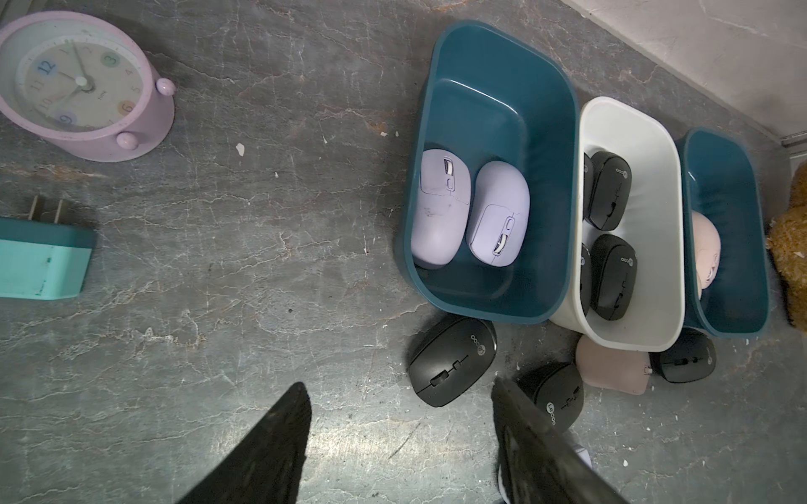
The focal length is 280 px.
I'm aiming for the pink alarm clock at [78, 84]: left or right from here?

The answer is left.

wrist cam: the pink alarm clock at [78, 84] above or below the jaws' center line, how far
Round it.

Just 9 cm up.

Quick check: fingertips to the pink alarm clock at [78, 84], along the approach axis, how far? Round it.

I'd say 15 cm.

